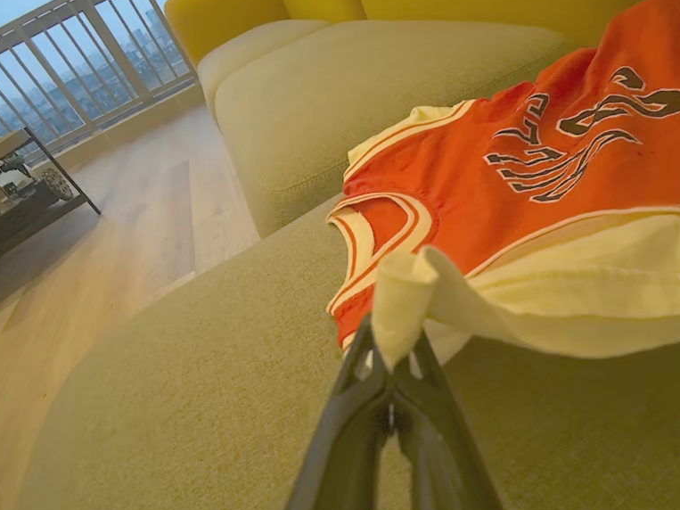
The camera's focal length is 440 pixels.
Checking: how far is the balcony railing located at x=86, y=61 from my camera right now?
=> Depth: 3.460 m.
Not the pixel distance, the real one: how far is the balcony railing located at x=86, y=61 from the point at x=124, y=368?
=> approx 3.843 m
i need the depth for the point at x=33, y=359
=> It's about 1.306 m away.
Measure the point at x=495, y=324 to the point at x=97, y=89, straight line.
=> My estimate is 4.121 m.
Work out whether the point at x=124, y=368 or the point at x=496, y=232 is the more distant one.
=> Farther: the point at x=124, y=368
